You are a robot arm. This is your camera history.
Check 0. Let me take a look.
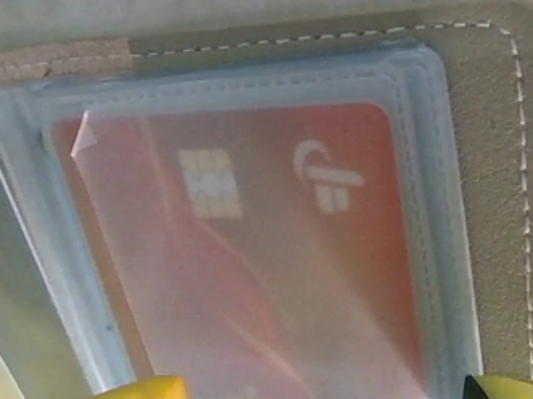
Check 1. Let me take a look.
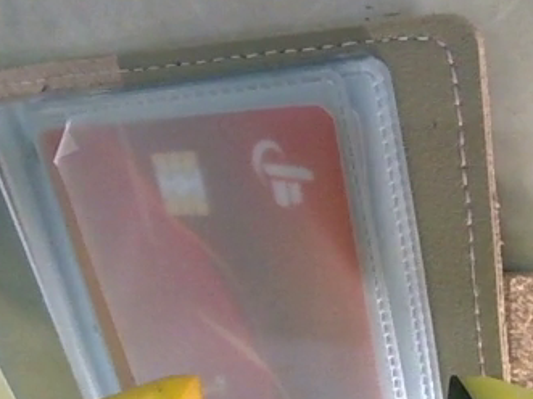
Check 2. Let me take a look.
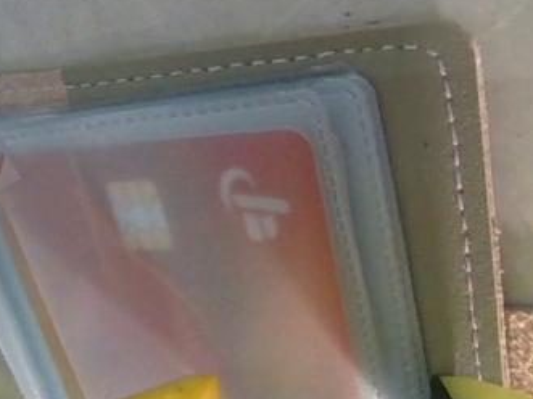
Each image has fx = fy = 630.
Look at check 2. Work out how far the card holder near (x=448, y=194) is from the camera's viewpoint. approx. 3.1 inches
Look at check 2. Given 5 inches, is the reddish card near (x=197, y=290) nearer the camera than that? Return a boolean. true
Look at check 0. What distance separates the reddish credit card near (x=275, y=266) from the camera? approx. 3.8 inches
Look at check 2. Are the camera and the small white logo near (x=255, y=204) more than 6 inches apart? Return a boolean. false
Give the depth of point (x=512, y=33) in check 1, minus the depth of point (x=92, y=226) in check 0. -1.0 inches
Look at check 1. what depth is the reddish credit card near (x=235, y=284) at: approx. 4.3 inches
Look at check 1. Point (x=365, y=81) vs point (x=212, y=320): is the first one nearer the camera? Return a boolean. true
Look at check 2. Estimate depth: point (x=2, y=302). approx. 4.4 inches
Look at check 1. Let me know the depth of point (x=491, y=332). approx. 3.9 inches
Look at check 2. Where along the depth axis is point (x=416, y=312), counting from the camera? approx. 3.4 inches
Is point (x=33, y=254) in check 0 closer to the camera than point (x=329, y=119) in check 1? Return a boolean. false
